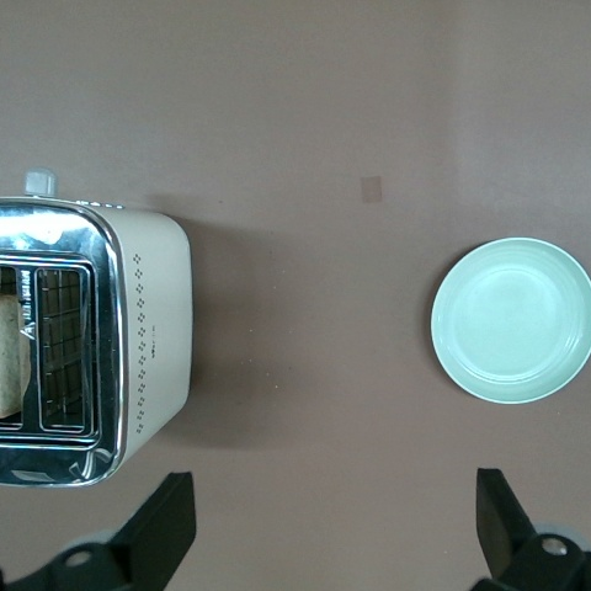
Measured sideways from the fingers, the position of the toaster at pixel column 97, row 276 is 210mm left.
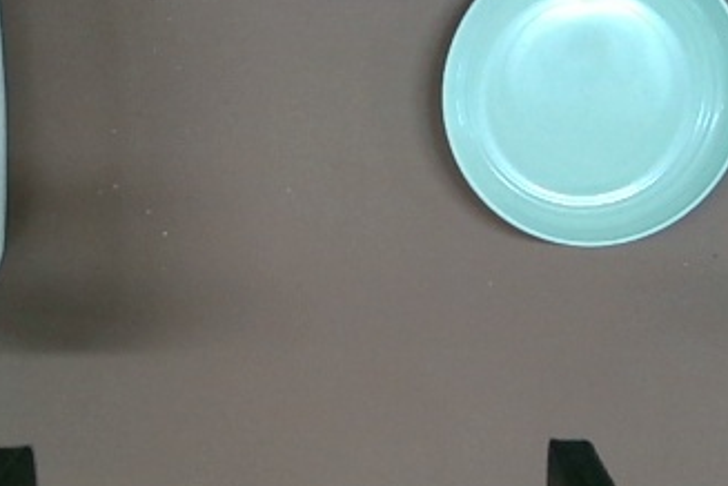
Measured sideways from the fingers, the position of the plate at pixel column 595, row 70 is 169mm right.
